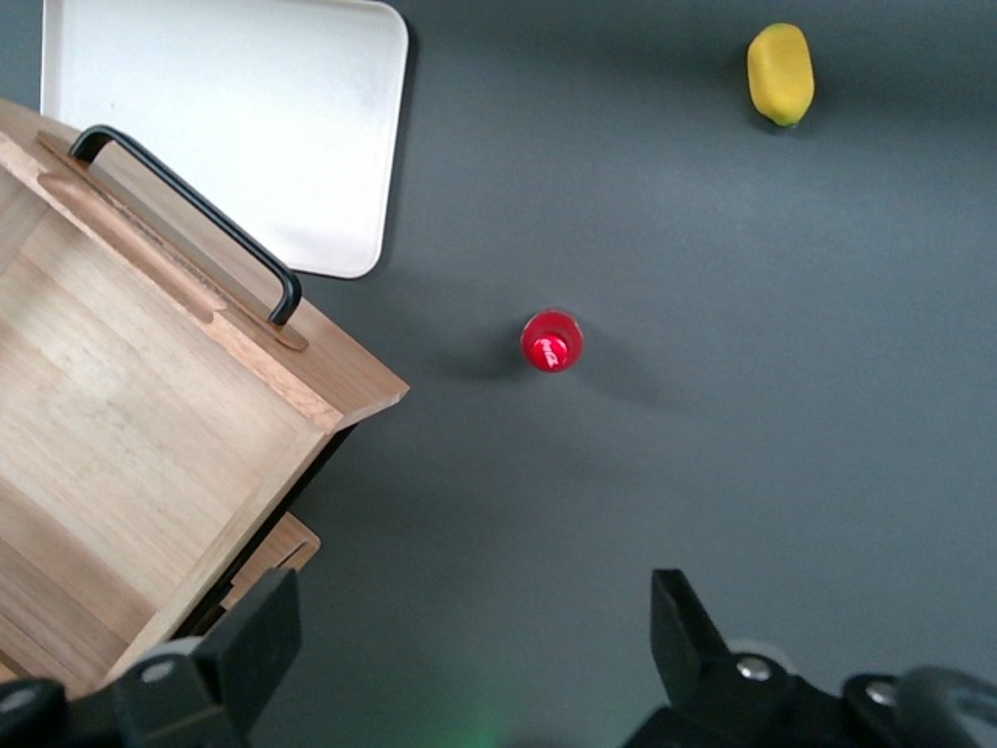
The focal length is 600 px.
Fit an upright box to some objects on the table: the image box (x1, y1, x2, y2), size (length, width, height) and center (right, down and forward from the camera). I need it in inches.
red cup: [520, 309, 584, 372]; [1.8, 1.7, 7.5]; [1.9, -1.4, 20.7] in
yellow mango: [748, 23, 815, 126]; [3.3, 2.0, 1.7]; [10.0, -10.7, 21.5] in

